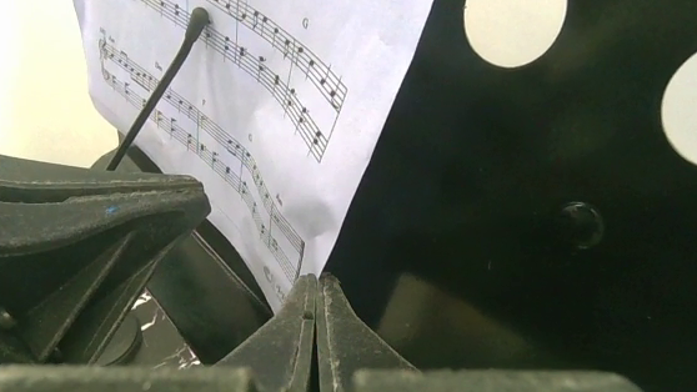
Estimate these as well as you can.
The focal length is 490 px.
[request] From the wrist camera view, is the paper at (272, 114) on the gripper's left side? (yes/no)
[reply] yes
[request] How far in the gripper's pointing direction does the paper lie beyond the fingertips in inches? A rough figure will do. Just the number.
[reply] 2
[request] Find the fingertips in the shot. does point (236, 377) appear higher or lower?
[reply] lower
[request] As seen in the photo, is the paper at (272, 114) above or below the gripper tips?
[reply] above
